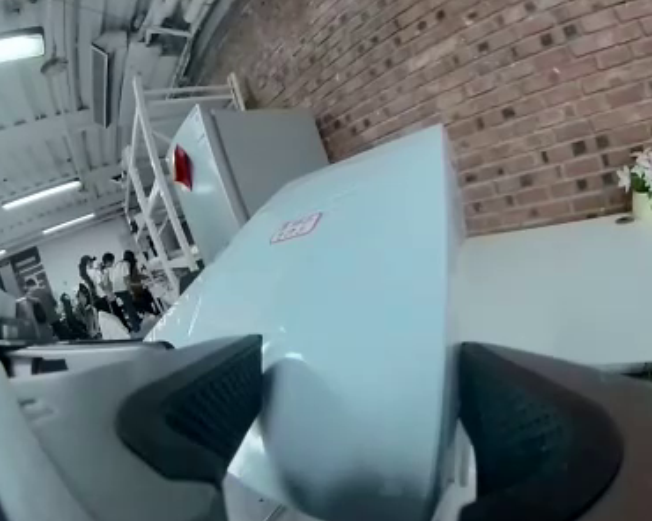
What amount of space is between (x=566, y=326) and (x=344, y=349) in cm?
54.3

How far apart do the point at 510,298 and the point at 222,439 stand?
665mm

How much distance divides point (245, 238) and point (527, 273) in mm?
695

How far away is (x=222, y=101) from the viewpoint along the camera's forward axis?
1.376 m

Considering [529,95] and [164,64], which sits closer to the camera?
[529,95]

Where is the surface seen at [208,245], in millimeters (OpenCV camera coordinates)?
(-489, -53, 1086)

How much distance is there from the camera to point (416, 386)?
0.236ft

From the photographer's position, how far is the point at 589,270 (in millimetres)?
450

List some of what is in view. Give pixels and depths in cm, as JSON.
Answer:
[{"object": "board", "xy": [356, 352], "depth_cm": 9.1}]

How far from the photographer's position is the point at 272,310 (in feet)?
0.411

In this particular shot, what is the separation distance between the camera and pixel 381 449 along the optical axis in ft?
0.215

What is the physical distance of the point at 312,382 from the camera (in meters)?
0.092

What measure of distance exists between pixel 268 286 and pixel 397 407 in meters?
0.087

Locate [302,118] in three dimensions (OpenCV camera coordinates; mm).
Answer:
(-116, -616, 1065)

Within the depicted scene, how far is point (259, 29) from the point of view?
116.0 cm

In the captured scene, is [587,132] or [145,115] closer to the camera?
[587,132]

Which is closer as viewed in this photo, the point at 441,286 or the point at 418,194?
the point at 441,286

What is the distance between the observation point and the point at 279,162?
3.209 feet
